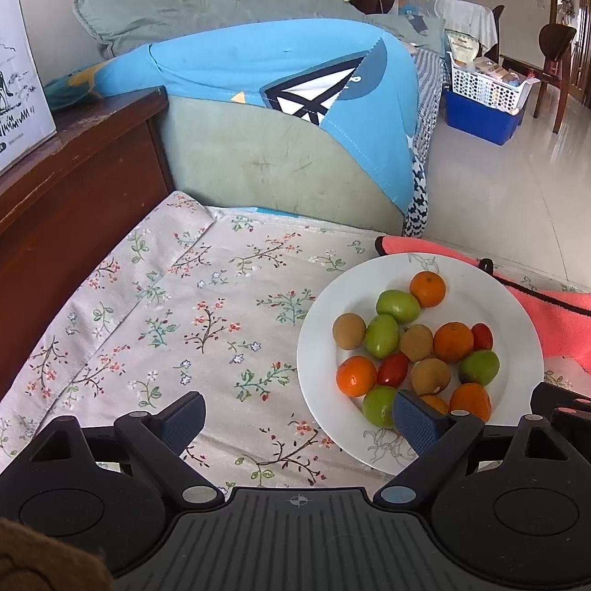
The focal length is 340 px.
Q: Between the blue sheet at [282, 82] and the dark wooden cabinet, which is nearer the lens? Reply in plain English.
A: Of the dark wooden cabinet and the blue sheet, nearest the camera position is the dark wooden cabinet.
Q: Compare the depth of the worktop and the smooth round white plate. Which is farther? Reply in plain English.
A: Checking the worktop against the smooth round white plate, the farther from the camera turns out to be the worktop.
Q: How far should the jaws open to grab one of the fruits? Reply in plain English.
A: Measured across, one of the fruits comes to 27 millimetres.
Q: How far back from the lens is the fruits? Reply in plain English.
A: The depth of the fruits is 249 millimetres.
